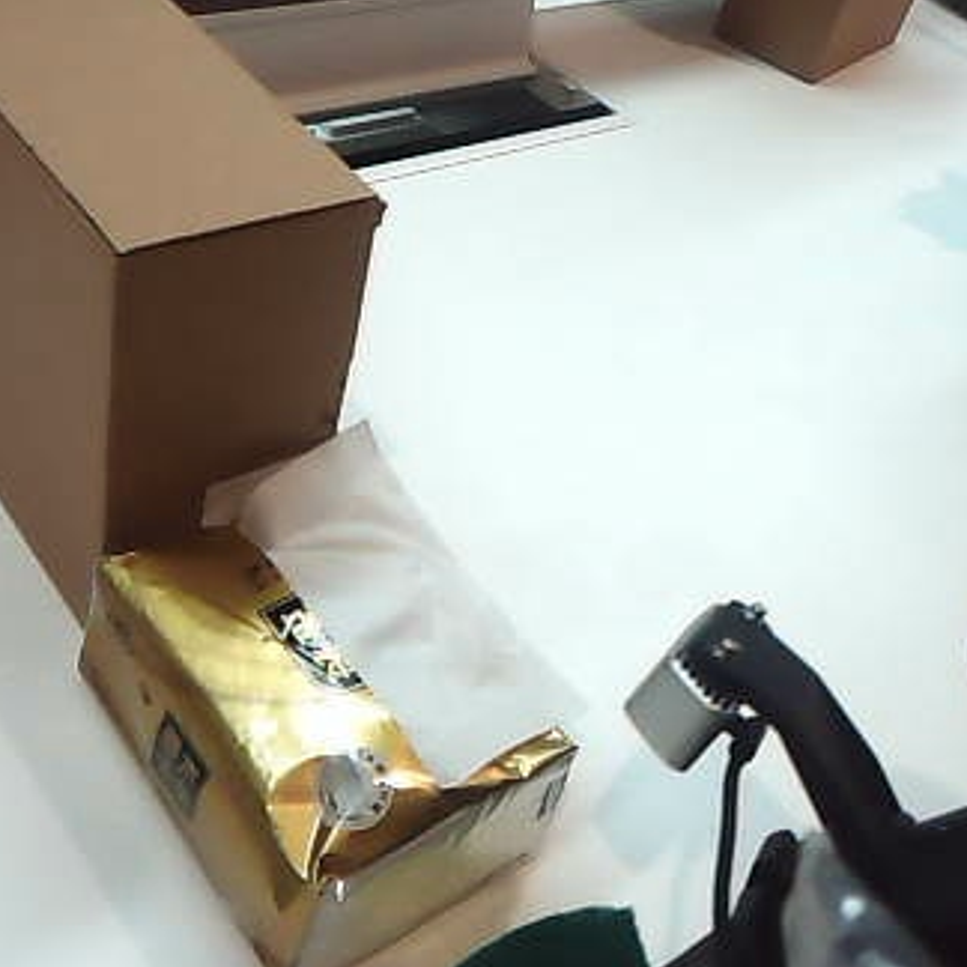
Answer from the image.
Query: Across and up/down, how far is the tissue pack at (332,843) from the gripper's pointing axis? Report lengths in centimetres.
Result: left by 2.4 and down by 21.8
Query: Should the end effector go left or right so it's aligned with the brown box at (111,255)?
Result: left
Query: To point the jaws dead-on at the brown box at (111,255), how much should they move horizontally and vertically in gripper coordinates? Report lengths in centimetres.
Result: left by 8.6 and down by 7.8
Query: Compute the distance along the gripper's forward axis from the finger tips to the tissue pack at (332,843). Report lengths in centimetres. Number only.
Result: 19.6
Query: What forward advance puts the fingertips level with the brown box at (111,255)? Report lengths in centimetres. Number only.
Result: 27.6
